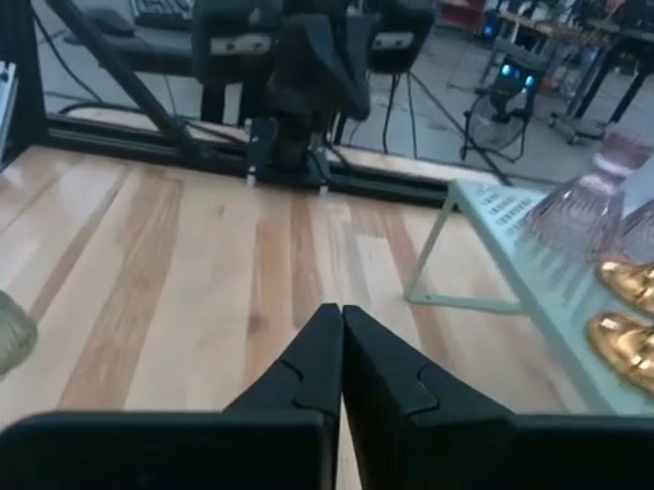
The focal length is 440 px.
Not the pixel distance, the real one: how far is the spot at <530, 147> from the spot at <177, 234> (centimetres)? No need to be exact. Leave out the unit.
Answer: 373
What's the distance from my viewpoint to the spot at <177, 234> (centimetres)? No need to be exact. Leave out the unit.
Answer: 49
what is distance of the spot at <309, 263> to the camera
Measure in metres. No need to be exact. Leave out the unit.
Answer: 0.51
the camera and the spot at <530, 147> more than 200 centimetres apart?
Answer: yes
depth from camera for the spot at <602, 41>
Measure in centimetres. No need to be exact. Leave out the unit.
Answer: 415
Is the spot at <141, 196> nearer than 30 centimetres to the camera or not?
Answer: no
